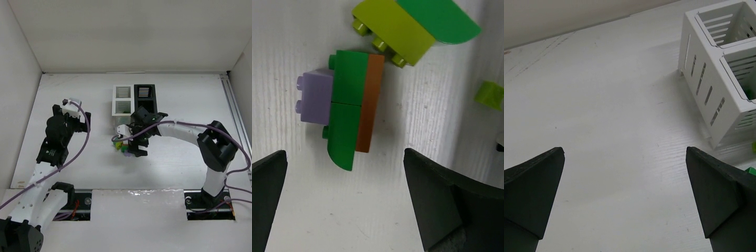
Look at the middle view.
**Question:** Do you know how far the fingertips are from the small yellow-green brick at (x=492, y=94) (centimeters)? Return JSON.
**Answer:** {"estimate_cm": 11.3}

